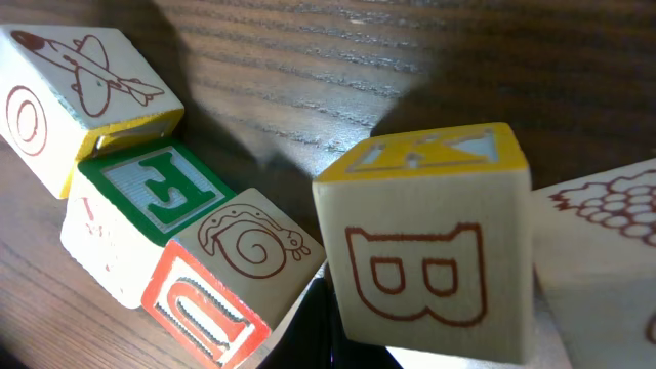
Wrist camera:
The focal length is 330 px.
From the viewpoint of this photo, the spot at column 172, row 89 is 0.093m away.
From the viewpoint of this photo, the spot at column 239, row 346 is 0.075m away.
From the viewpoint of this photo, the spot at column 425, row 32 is 0.063m away.
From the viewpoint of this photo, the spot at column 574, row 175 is 0.062m away.
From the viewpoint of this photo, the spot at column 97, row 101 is 0.075m away.
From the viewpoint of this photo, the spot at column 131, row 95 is 0.082m away.
